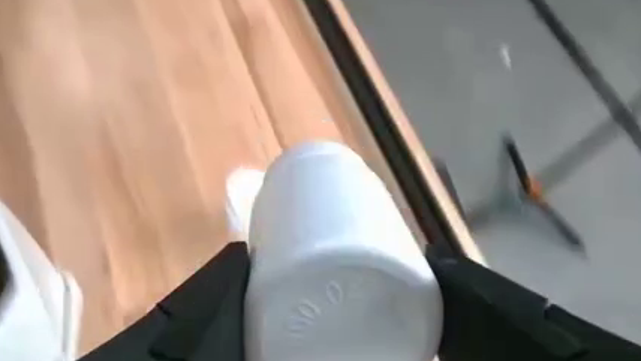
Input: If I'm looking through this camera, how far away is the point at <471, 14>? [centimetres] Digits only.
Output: 187.1
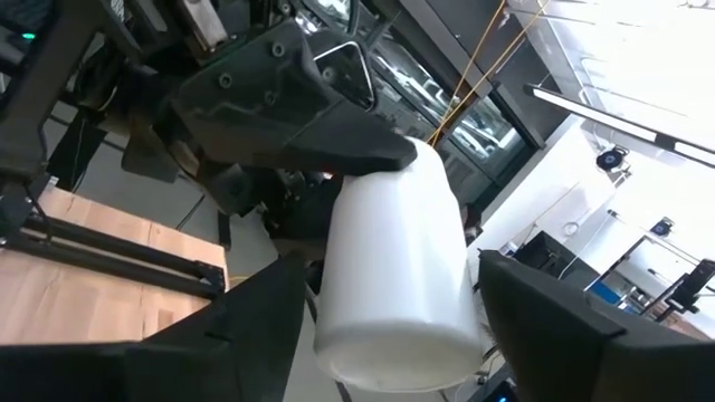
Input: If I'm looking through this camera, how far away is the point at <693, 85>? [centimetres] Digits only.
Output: 306.2
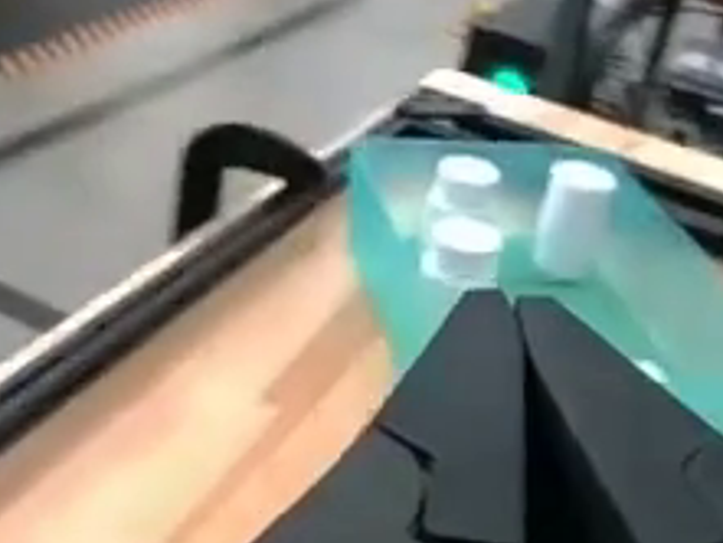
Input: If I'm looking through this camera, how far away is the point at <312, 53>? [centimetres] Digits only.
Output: 349.7
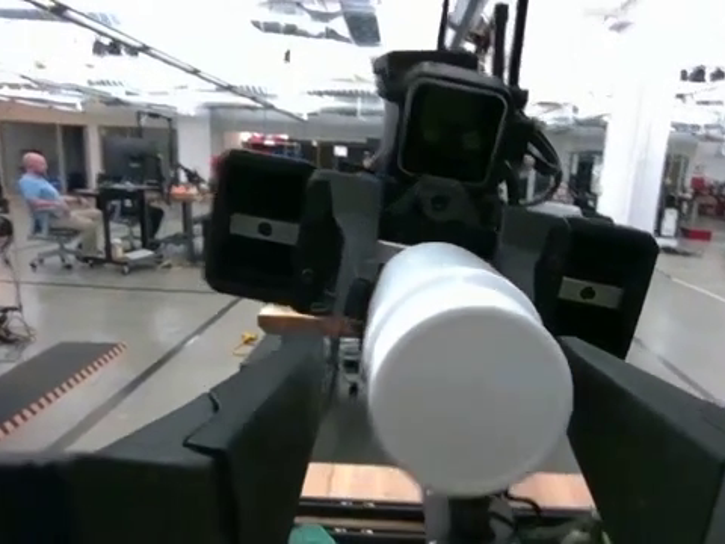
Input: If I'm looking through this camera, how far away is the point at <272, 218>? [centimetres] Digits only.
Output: 22.1
